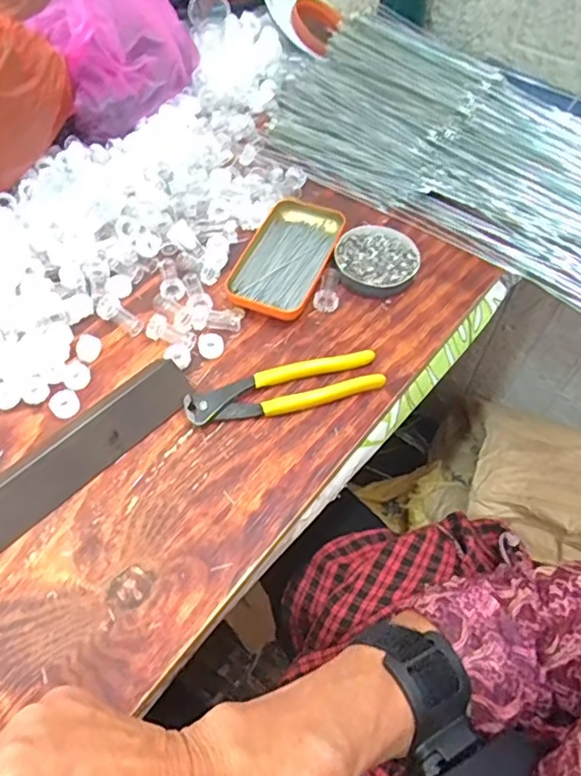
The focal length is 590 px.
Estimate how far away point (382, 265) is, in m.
0.570
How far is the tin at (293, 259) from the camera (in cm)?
57.0
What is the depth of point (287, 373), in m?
0.483
